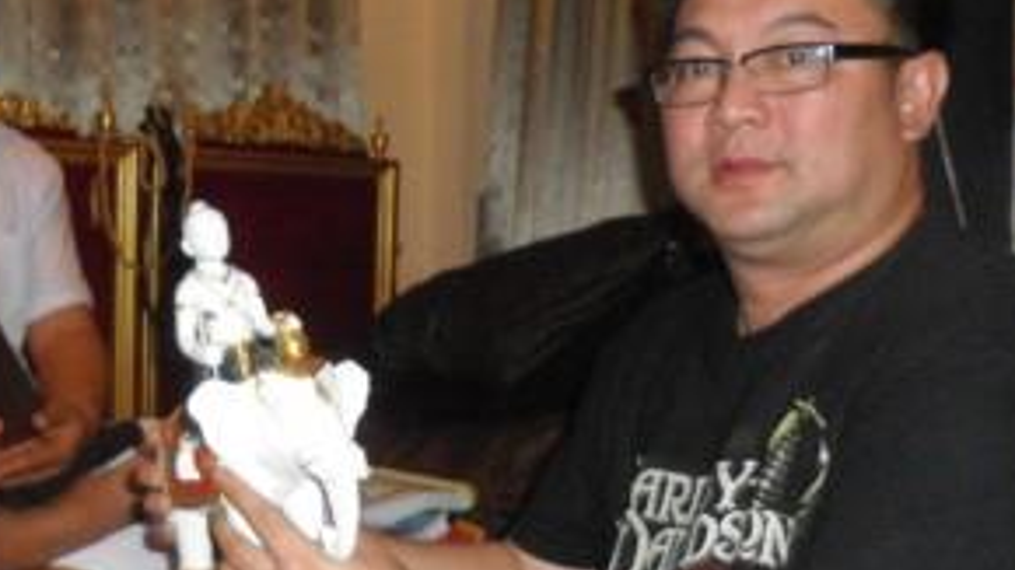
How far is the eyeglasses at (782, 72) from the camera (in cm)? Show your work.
Edges: (649, 87), (916, 52)
True span ≈ 18.7 cm
Span in pixels = √((916 − 649)² + (87 − 52)²) = 269 px
Focal length ≈ 1220 px
Depth = focal length × true span ÷ span in pixels = 1220 × 18.7 ÷ 269 = 84.8 cm
